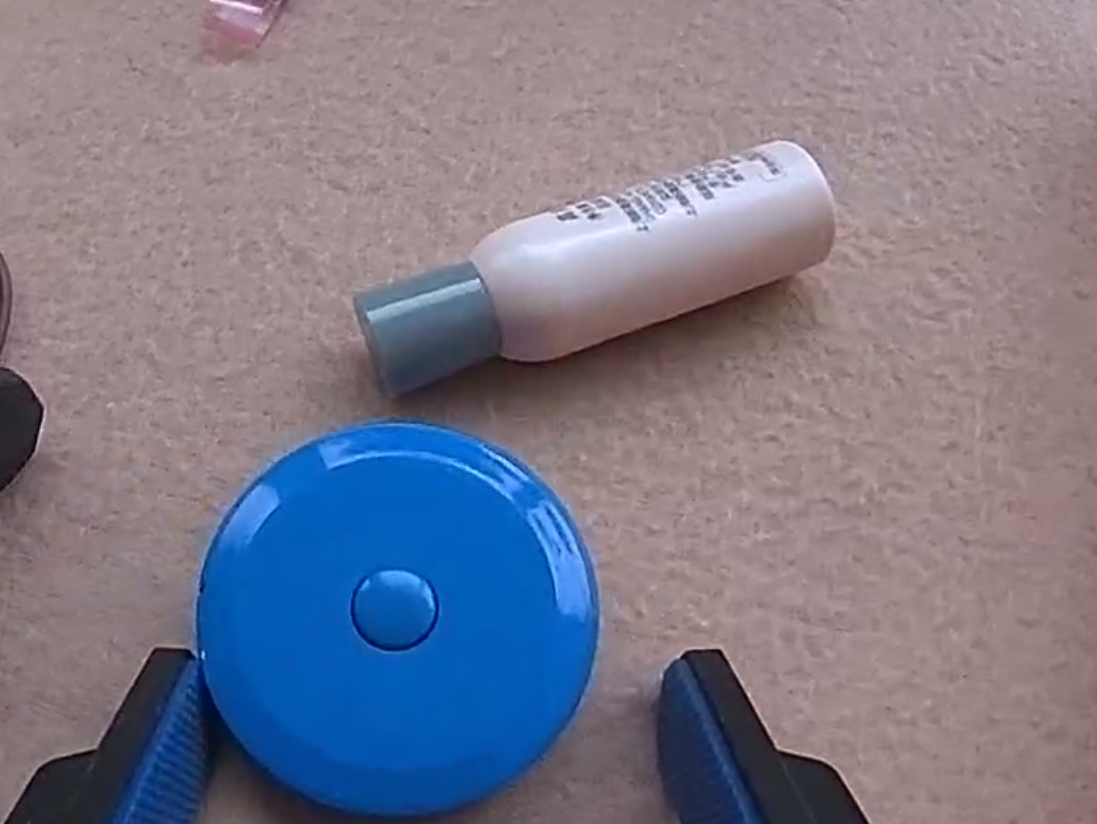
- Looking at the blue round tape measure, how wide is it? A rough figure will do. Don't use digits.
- Five centimetres
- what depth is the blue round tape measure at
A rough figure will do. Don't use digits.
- Eleven centimetres
